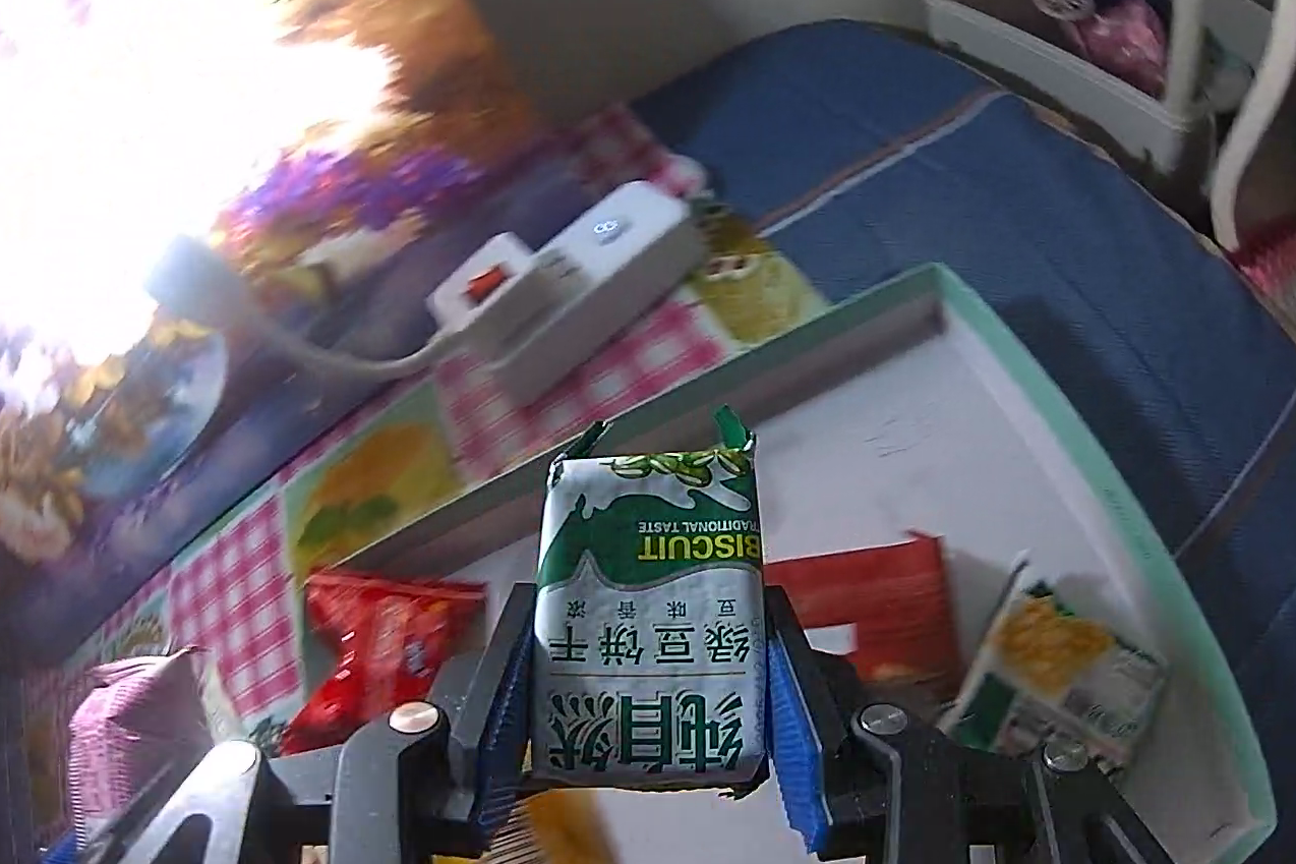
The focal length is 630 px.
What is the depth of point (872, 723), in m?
0.076
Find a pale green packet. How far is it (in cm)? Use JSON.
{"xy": [649, 620], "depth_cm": 10.3}
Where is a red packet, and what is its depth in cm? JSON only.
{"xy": [875, 607], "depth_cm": 16.2}
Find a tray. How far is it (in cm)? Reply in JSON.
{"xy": [903, 413], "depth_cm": 21.5}
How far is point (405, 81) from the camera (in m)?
0.239
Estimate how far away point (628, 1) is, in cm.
33.4
